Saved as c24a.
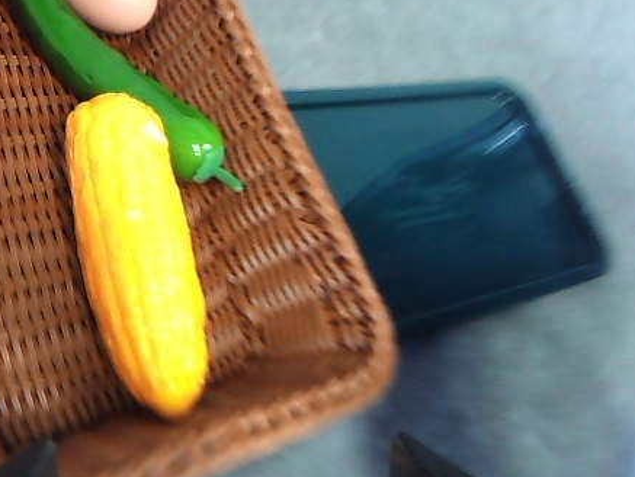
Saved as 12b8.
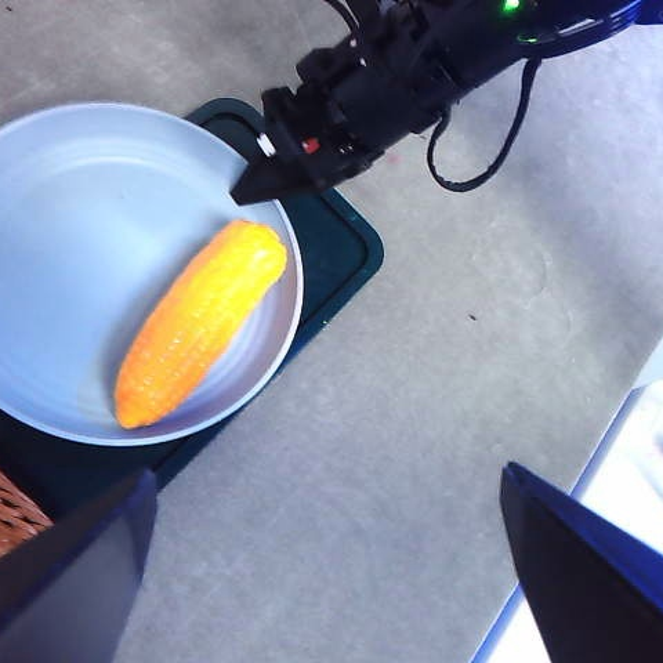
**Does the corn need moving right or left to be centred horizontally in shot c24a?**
Right

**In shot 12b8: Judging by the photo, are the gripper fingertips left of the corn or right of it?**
Right

